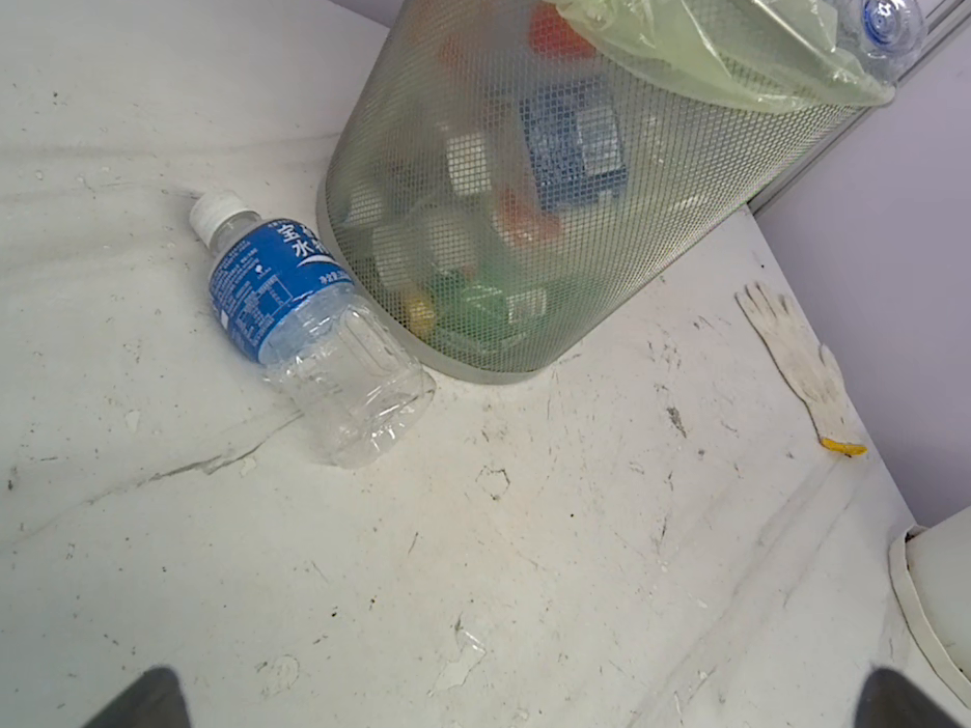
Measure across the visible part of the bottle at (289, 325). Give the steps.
True span ~ 6.2 cm
Opposite edges: (251, 358), (349, 276)
Span in pixels = sqrt((349 - 251)**2 + (358 - 276)**2) = 128 px
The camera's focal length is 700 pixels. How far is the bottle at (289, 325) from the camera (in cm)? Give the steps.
Depth = focal length * true span / span in pixels = 700 * 6.2 / 128 = 33.9 cm
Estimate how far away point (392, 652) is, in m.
0.341
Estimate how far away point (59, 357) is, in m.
0.323
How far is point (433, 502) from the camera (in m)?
0.403
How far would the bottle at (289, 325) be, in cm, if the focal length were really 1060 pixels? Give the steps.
Depth = focal length * true span / span in pixels = 1060 * 6.2 / 128 = 51.3 cm
